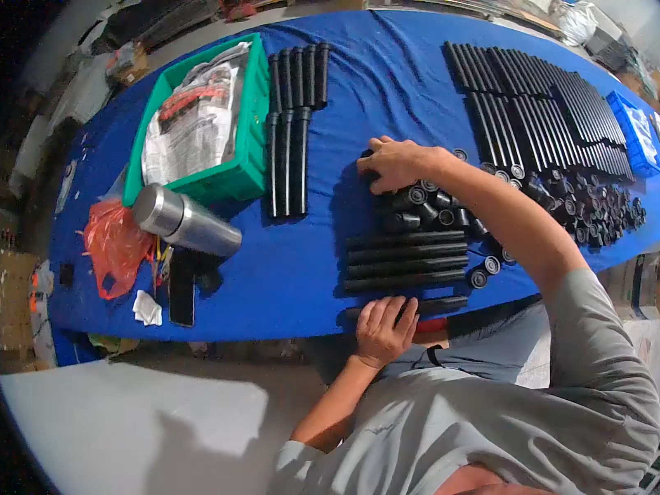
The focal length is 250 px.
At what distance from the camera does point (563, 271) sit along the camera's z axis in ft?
0.601

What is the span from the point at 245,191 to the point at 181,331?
32.9 centimetres

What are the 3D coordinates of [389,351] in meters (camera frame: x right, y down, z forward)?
(0.095, 0.174, 0.389)

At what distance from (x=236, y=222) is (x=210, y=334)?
23.2 cm

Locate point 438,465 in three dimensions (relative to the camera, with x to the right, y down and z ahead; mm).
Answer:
(87, 195, 144)

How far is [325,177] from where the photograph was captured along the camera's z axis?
1.566 feet

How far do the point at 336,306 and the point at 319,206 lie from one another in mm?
185

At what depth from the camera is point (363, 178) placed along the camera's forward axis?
1.504 feet

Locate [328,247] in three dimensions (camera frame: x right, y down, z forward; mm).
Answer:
(-3, 0, 459)

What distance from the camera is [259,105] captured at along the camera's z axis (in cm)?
48.4

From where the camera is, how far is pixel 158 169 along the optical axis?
0.436 m

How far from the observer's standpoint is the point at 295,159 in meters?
0.477

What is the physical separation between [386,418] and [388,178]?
1.165 ft

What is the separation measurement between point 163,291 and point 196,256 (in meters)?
0.118

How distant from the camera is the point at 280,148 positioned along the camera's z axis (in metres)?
0.487

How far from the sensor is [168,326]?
458 mm

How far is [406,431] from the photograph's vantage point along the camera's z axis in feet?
0.767

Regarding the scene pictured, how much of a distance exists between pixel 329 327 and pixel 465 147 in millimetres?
462
